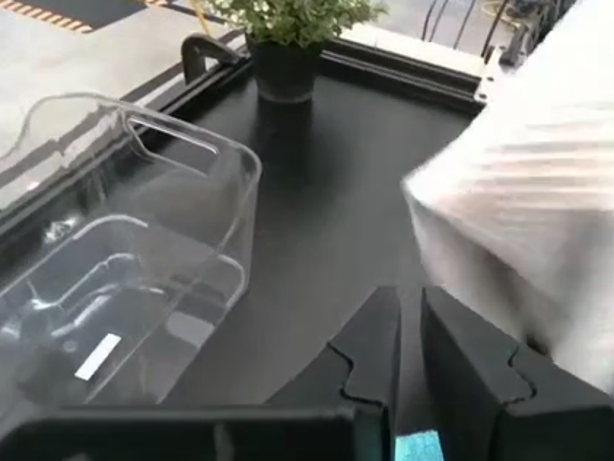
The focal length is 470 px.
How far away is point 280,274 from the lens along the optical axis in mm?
386

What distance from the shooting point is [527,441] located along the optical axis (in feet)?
0.164

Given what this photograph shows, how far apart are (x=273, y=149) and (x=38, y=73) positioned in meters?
2.204

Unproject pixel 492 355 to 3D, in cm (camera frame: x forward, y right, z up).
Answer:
(6.8, 2.8, -1.9)

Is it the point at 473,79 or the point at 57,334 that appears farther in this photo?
the point at 473,79

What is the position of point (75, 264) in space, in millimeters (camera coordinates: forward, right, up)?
(383, -174, -26)

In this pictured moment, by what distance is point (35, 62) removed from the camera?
234.6 cm

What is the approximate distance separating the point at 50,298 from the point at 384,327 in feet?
1.129

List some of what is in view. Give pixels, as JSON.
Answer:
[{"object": "hanging towel", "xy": [598, 167]}]

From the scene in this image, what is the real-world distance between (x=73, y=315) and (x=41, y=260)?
60mm

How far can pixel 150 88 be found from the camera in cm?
223.0

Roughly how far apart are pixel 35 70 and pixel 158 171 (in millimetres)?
2295

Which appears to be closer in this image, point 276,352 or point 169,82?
point 276,352

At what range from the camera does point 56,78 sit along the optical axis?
2.250 m

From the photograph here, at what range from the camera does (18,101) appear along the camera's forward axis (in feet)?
6.911

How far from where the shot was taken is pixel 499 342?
0.238ft

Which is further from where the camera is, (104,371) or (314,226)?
(314,226)

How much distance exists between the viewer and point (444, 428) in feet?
0.278
